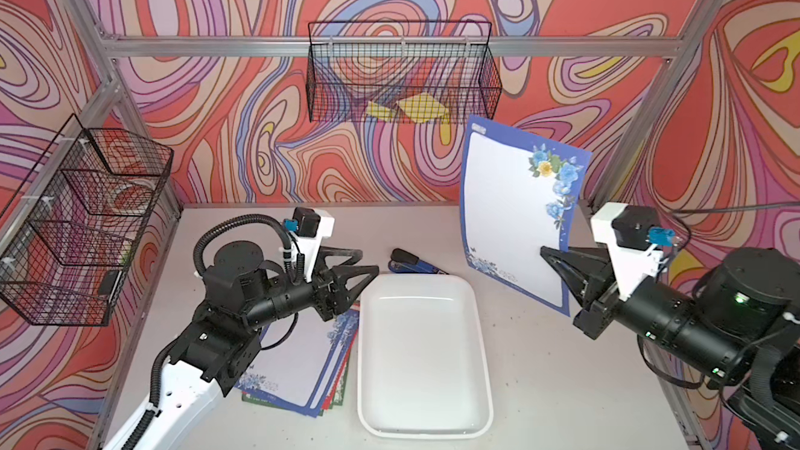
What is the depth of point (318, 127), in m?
1.086
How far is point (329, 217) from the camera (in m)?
0.572
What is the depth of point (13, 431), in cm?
70.2
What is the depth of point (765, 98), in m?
0.743
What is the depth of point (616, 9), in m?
0.893
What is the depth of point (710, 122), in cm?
85.9
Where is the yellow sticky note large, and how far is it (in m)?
(422, 108), 0.925 m
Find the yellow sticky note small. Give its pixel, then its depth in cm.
(385, 114), 85.1 cm
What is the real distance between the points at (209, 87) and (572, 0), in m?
0.779
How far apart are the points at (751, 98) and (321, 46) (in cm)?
78.4
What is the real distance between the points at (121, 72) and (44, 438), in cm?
73.7
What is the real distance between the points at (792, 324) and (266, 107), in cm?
98.3
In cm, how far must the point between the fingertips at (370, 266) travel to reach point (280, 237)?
15.9
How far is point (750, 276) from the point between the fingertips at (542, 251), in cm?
20.1
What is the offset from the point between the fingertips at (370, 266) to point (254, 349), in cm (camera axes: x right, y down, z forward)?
-14.3, 9.8, -10.6
